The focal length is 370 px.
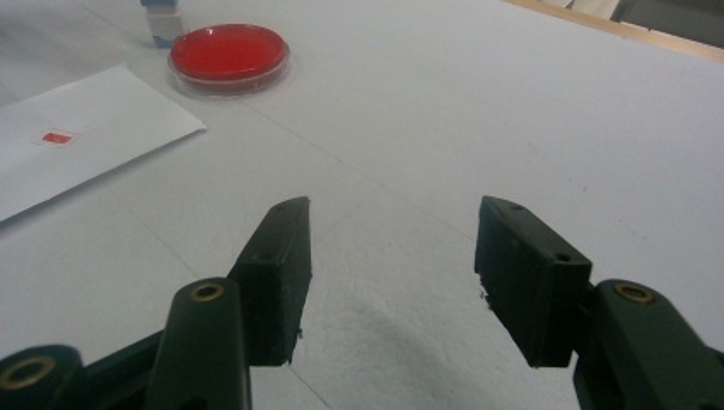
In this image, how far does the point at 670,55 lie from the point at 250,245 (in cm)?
38.4

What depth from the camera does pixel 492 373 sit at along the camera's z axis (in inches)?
5.08

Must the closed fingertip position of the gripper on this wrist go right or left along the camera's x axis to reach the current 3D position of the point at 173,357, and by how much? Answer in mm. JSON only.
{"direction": "left", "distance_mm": 35}

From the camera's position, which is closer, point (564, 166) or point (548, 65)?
point (564, 166)

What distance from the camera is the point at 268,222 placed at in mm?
87

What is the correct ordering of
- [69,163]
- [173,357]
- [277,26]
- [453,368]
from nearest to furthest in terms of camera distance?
[173,357] < [453,368] < [69,163] < [277,26]

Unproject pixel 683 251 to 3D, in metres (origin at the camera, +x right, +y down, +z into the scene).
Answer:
(0.148, 0.022, 0.169)

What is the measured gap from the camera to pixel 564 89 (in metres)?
0.262

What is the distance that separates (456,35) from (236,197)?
241mm

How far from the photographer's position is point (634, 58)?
11.74 inches

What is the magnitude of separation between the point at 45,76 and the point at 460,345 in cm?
30.4

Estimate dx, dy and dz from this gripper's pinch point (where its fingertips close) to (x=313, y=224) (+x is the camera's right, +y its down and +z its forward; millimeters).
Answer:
(-31, 3, 58)

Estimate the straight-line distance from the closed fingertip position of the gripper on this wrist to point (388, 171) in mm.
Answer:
88

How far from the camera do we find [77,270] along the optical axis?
149 mm

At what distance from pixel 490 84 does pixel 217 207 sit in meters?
0.202

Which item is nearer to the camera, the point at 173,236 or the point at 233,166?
the point at 173,236

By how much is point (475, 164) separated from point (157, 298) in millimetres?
165

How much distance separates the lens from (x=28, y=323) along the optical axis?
134 mm

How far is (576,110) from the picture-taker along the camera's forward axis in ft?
0.807

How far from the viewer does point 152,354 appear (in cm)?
6.3

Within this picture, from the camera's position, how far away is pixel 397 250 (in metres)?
0.163

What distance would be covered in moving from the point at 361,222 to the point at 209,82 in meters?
0.138

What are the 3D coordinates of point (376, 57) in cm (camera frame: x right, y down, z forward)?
(1.1, -11.2, 28.3)

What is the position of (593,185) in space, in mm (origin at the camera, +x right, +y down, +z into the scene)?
(124, -10, 197)

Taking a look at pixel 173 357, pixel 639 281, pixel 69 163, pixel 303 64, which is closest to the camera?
pixel 173 357

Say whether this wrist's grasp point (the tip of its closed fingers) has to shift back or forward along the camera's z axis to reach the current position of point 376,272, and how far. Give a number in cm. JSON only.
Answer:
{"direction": "forward", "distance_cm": 4.3}

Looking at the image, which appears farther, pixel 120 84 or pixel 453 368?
pixel 120 84
